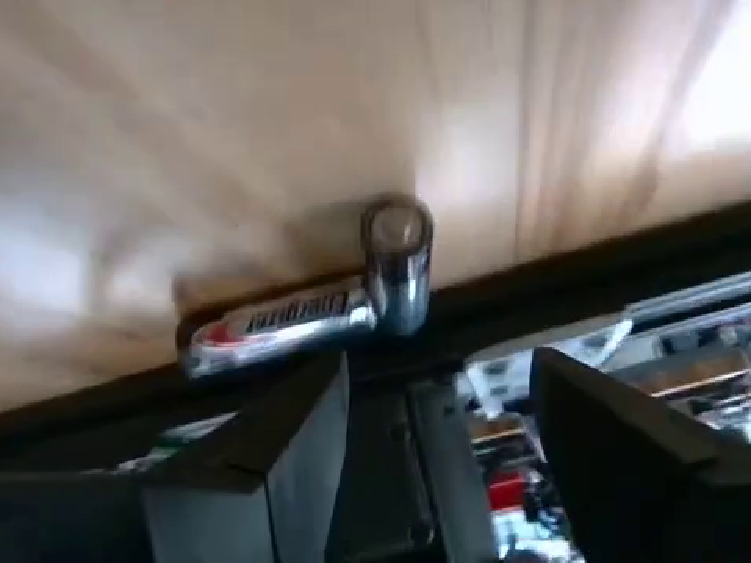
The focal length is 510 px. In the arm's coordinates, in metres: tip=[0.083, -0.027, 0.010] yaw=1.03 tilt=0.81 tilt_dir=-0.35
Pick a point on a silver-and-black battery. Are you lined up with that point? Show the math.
Silver-and-black battery: at (398, 225)
Going straight down, the gripper lands at: (424, 282)
Error right in the image ≈ -0.005 m
Error up in the image ≈ 0.017 m
Image right, in the arm's axes = (cos(yaw), sin(yaw)) = (cos(1.03), sin(1.03)) = (0.515, 0.857)
Image up, in the arm's axes = (-sin(yaw), cos(yaw)) = (-0.857, 0.515)
Move = error right × image right + error up × image up = -0.005 × (0.515, 0.857) + 0.017 × (-0.857, 0.515) = (-0.017, 0.004) m
Goal = tip + move = (0.083, -0.027) + (-0.017, 0.004) = (0.066, -0.023) m
Distance to move = √((-0.017)² + 0.004²) = 0.017 m
Lined up (within 0.02 m)? 0.017 < 0.02, so yes
